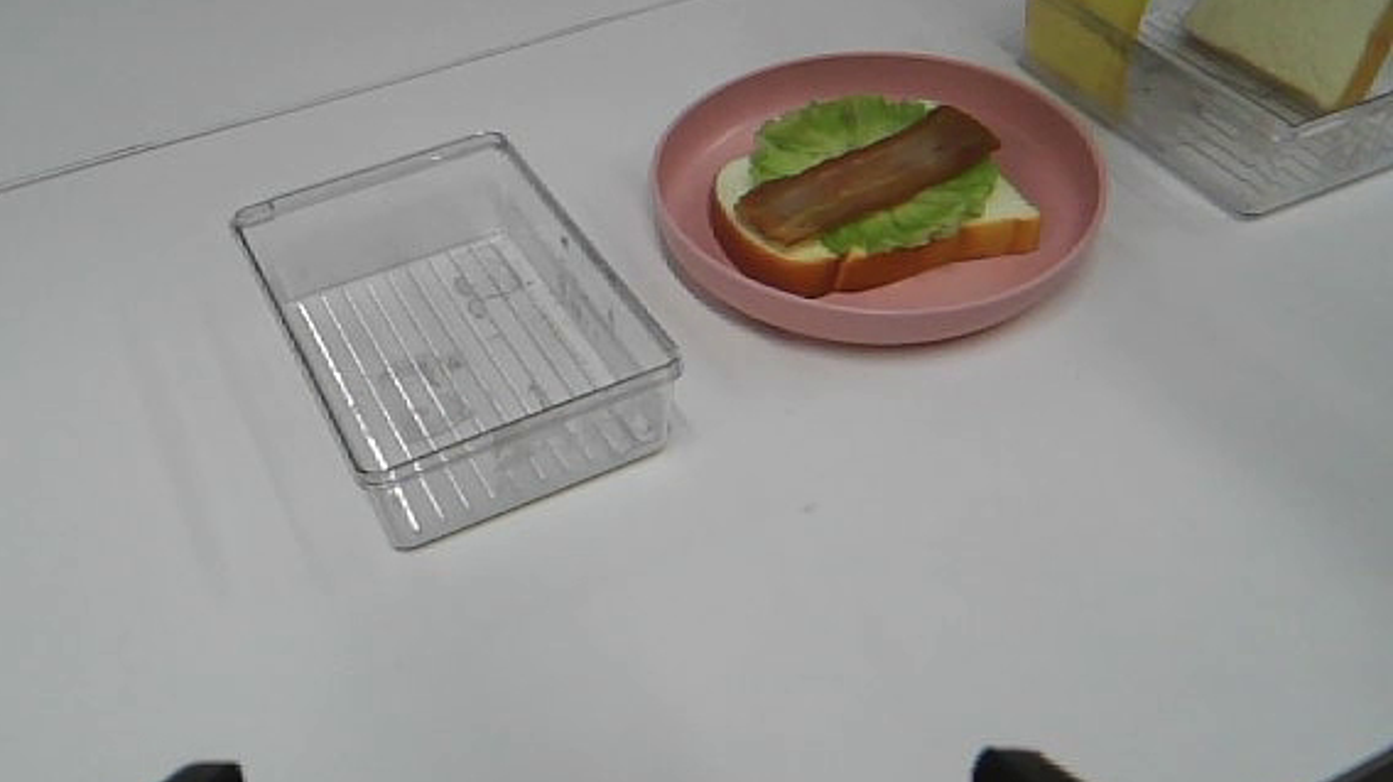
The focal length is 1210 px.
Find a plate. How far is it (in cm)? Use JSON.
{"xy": [1045, 153], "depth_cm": 59.0}
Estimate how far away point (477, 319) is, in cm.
56.1
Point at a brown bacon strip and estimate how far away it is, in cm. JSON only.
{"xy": [800, 207], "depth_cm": 54.9}
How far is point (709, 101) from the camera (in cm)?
61.9
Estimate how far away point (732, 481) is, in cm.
48.7
